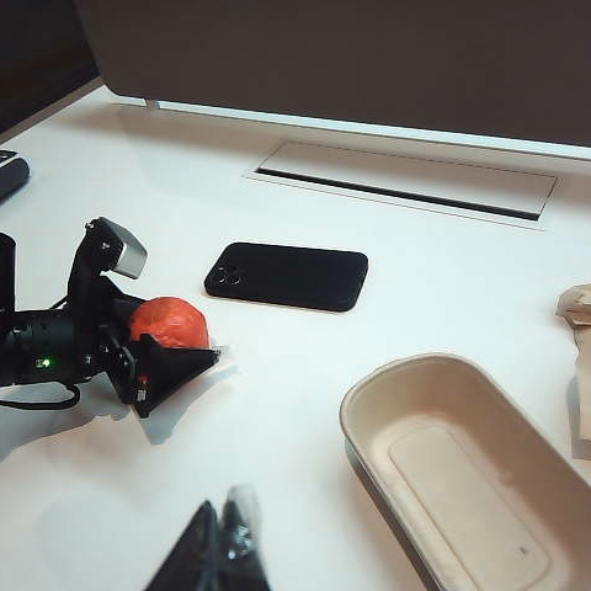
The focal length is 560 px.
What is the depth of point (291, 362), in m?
0.505
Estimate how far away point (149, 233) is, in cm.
70.6
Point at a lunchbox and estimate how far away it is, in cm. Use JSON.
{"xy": [415, 366], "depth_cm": 42.4}
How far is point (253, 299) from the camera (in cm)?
57.3
